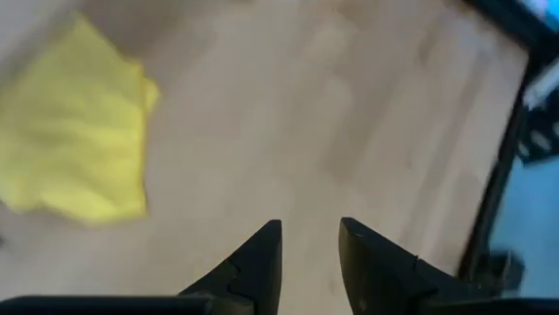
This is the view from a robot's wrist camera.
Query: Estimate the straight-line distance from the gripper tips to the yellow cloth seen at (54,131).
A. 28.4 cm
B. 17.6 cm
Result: A
